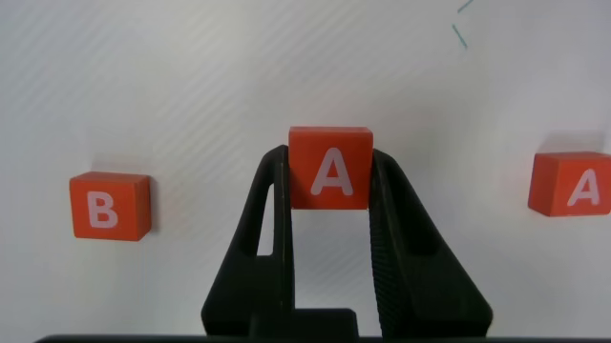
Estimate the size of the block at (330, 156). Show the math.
Actual size: about 3.0 cm
Opposite edges: (330, 128), (330, 209)
Size in the image = 209 - 128 = 81 px
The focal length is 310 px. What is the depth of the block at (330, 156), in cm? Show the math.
Depth = focal length * actual size / size in the image = 310 * 3.0 / 81 = 11.5 cm
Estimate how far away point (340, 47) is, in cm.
14.1
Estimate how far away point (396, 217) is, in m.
0.089
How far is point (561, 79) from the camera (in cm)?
14.7
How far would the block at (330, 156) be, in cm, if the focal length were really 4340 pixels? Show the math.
Depth = focal length * actual size / size in the image = 4340 * 3.0 / 81 = 160.7 cm
